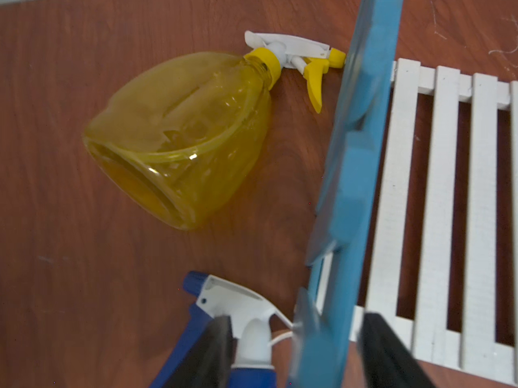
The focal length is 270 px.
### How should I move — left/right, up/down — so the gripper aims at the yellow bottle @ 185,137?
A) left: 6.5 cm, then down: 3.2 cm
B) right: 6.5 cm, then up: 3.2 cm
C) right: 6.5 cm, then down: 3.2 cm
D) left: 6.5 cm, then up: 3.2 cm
D

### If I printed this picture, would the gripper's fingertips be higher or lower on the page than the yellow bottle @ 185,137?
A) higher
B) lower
B

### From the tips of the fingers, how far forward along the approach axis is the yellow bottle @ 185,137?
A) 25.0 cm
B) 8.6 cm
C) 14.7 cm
B

